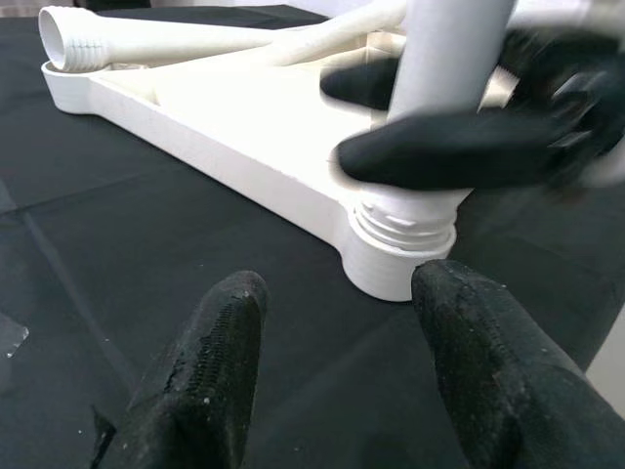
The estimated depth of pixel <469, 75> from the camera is 13.7 centimeters.
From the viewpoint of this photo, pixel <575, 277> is 24.5 centimeters away.
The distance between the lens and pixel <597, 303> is 22.9 centimeters.
